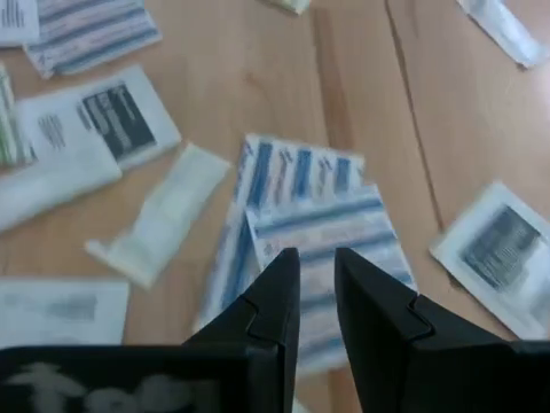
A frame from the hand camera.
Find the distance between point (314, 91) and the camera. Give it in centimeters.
18.0cm.

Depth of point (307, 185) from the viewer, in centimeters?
16.2cm.

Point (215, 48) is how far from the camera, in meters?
0.186m.

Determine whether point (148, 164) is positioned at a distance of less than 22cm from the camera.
Yes.

